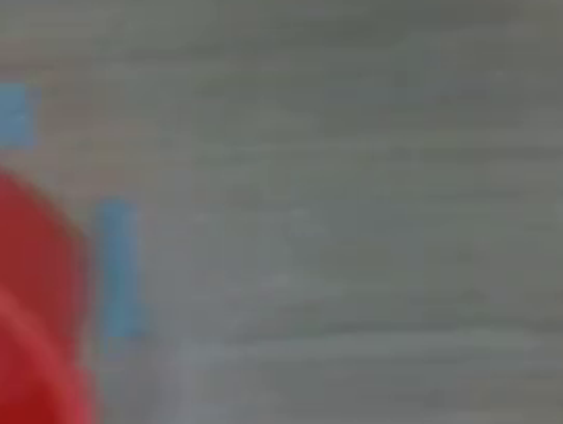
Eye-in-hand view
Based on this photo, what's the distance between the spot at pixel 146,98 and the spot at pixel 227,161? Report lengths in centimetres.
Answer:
around 2.8 cm
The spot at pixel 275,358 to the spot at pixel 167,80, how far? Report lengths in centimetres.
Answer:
around 9.0 cm
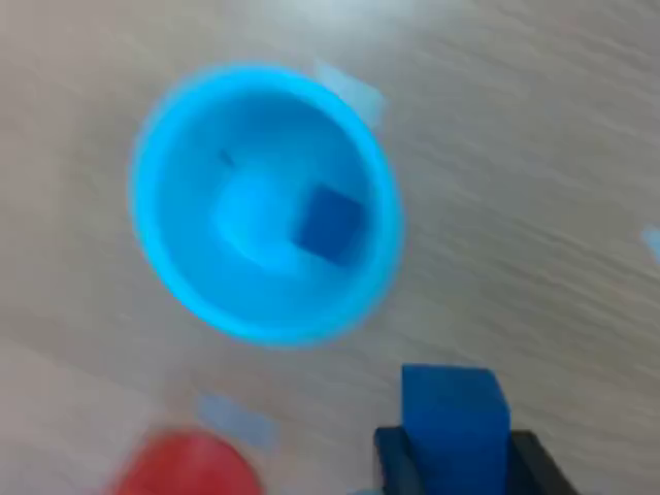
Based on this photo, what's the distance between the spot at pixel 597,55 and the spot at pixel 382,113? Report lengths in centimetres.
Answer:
around 9.6 cm
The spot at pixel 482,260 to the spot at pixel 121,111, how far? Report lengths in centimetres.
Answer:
around 18.9 cm
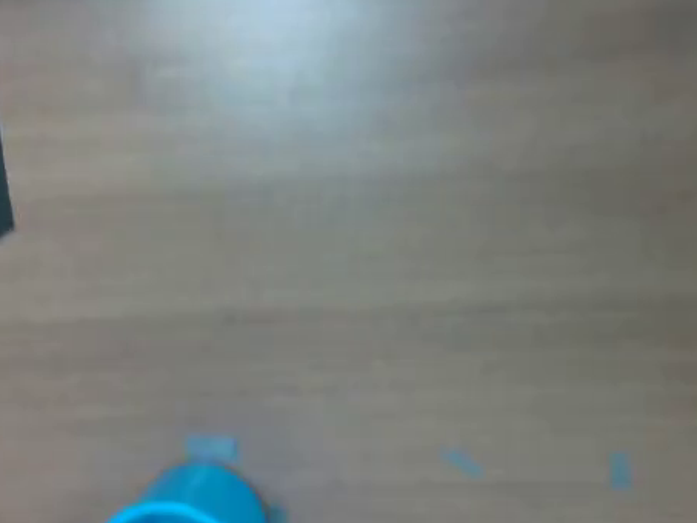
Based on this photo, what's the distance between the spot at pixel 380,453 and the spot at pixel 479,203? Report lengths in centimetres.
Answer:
around 16.9 cm
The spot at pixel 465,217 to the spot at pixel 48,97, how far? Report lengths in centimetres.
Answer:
around 26.1 cm
